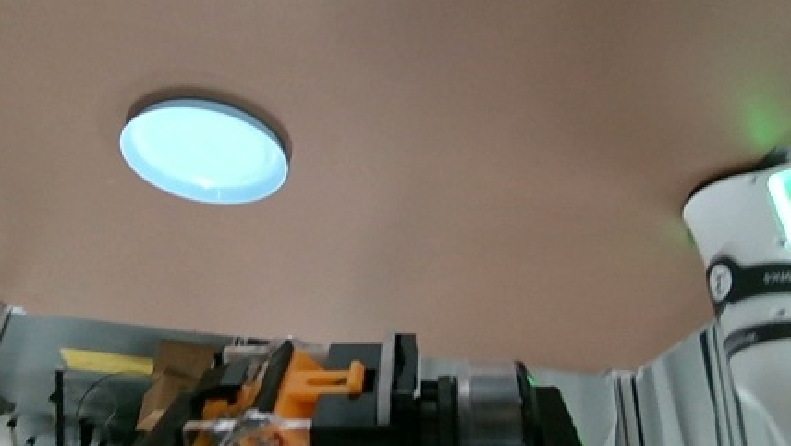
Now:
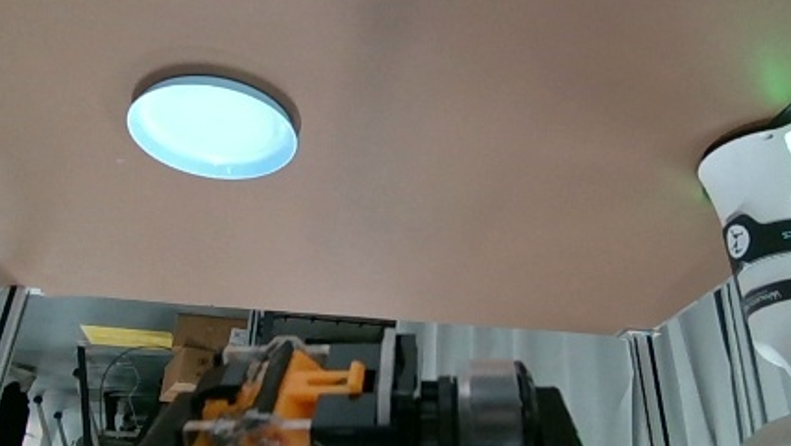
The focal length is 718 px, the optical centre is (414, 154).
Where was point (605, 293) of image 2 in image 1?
[589, 331]
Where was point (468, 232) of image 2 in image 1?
[454, 265]
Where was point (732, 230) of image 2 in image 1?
[715, 271]
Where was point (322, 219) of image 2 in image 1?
[309, 247]
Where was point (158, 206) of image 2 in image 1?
[145, 228]
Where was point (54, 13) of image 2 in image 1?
[54, 32]
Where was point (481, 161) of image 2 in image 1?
[469, 195]
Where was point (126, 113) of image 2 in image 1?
[119, 134]
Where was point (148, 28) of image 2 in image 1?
[146, 51]
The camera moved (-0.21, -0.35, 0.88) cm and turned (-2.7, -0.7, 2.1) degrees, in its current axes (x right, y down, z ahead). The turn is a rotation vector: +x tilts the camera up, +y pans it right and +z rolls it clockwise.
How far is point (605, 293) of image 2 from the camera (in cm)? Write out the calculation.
Same point in image 1: (589, 331)
Lens distortion: small
With the camera's turn undone = (589, 331) rotated by (2.7, 0.7, -2.1) degrees = (602, 289)
Shift in y = 289 - 293 = -4 px, too small to triangulate
Depth by eye ~ 124.4 cm
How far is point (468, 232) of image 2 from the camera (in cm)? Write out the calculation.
Same point in image 1: (454, 265)
Lens distortion: small
With the camera's turn undone = (454, 265) rotated by (2.7, 0.7, -2.1) degrees = (466, 229)
Shift in y = 229 - 232 = -3 px, too small to triangulate
Depth by eye ~ 104.8 cm
